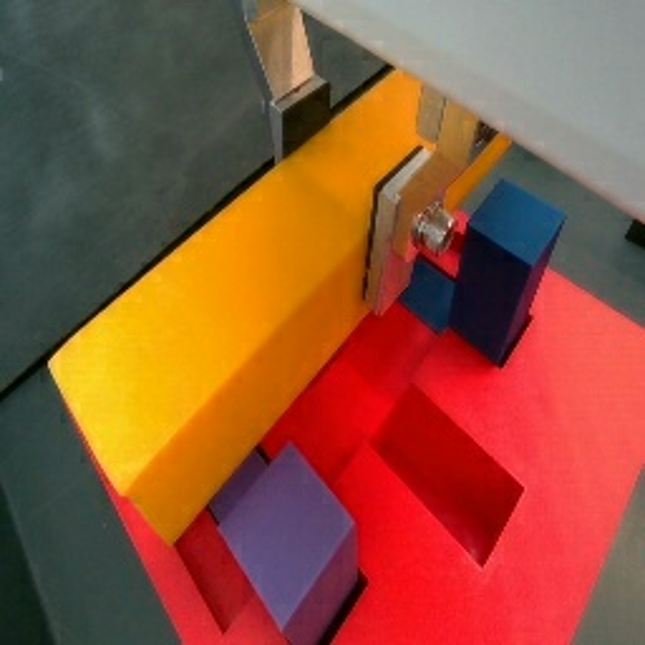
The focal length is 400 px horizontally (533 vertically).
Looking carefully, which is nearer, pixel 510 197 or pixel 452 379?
pixel 510 197

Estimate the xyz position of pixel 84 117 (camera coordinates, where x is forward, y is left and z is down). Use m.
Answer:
(0.306, 0.181, -0.122)

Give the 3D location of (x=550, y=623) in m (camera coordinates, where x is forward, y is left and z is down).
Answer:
(0.146, -0.088, 0.084)

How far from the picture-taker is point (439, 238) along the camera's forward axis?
0.103m

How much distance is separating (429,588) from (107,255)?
0.953 feet

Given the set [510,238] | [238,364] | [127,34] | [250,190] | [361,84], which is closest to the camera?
[238,364]

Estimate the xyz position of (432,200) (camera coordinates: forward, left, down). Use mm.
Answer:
(108, -32, -26)

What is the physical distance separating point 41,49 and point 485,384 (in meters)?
0.354

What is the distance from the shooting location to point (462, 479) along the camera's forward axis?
20.2cm

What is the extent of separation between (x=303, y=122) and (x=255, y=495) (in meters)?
0.093

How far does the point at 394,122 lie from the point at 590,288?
0.736ft

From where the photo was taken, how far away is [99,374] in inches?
3.81

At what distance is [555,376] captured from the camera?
193 mm

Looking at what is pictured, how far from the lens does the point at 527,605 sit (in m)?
0.150

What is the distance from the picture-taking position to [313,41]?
15.72 inches

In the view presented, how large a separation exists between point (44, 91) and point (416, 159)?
0.313 metres

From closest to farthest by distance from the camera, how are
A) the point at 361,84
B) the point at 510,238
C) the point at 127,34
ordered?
1. the point at 510,238
2. the point at 127,34
3. the point at 361,84

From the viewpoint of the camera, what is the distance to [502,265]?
0.165 metres

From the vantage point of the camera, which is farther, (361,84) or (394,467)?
(361,84)

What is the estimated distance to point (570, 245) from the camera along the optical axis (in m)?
0.303

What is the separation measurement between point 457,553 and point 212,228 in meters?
0.134

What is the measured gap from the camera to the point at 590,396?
0.186 meters

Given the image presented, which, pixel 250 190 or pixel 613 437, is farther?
pixel 613 437
